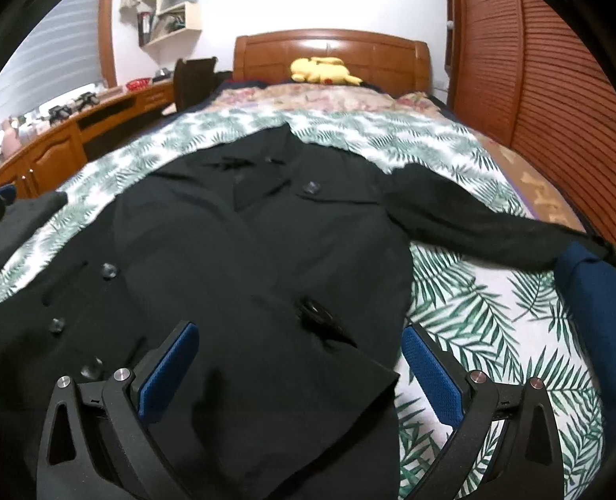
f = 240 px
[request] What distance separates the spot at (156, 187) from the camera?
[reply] 339 millimeters.
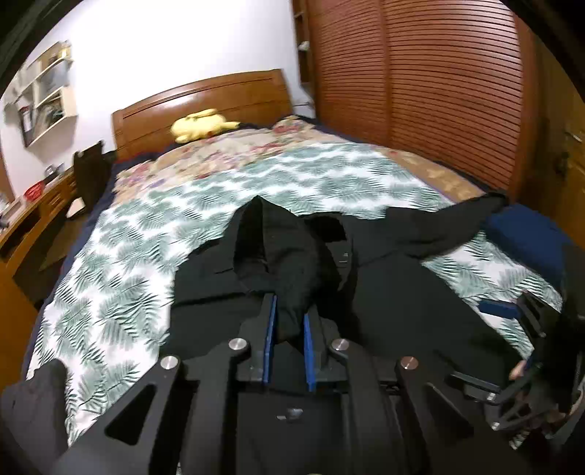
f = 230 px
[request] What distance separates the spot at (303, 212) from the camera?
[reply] 557 millimeters.
